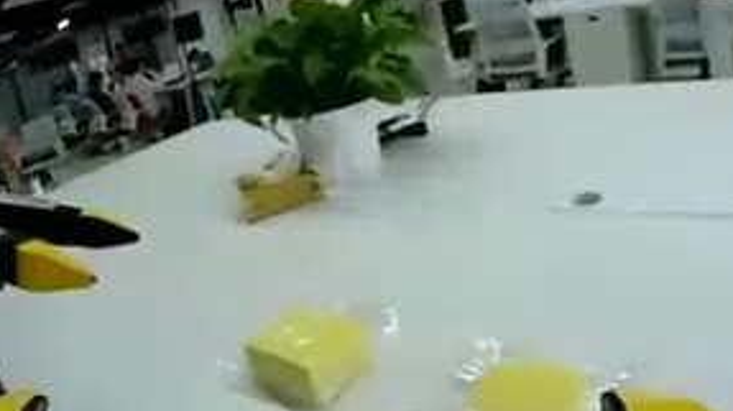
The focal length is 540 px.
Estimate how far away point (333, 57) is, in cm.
85.7
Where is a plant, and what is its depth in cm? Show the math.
Pixel: (328, 57)
Edge pixels: (218, 72), (424, 35)
Size in pixels = √((424 − 218)² + (72 − 35)²) = 209 px
Actual size ≈ 36.3 cm
Distance = focal length × actual size / size in pixels = 540 × 36.3 / 209 = 93.8 cm
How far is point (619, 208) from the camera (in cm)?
56.1
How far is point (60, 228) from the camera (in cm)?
34.7
